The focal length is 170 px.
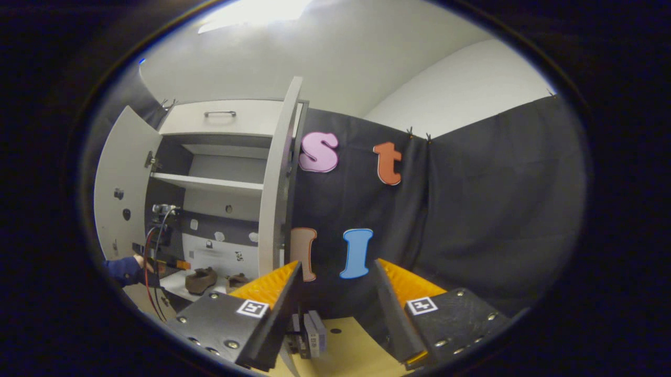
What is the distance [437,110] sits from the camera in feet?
3.524

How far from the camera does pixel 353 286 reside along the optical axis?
2.491 feet

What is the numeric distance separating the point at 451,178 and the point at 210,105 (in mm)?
1151

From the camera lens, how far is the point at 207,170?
0.588 metres

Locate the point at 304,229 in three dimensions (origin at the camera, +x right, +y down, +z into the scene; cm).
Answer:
(-14.3, 18.6, 71.2)

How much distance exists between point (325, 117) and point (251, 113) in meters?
0.505

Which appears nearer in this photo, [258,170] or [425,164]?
[258,170]

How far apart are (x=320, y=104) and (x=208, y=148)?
204.1 cm

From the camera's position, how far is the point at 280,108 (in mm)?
444

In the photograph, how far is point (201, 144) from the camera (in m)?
0.459

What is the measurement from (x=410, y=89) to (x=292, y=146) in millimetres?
1832

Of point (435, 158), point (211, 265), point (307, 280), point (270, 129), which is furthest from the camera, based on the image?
point (435, 158)

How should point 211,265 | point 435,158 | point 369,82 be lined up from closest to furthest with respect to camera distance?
point 211,265 → point 435,158 → point 369,82

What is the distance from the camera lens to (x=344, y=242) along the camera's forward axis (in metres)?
0.760

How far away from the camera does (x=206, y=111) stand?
36.8cm

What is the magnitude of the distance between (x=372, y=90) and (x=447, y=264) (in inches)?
87.59

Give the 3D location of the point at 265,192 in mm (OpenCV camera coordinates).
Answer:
(-71, 1, 157)

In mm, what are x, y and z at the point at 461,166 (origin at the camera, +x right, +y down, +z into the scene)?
(674, -157, 722)

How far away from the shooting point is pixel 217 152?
1.807 feet

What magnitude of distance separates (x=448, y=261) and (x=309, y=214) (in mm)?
753

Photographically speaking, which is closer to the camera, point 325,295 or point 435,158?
point 325,295

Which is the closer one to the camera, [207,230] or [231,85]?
[207,230]

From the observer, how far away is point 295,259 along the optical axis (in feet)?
2.249
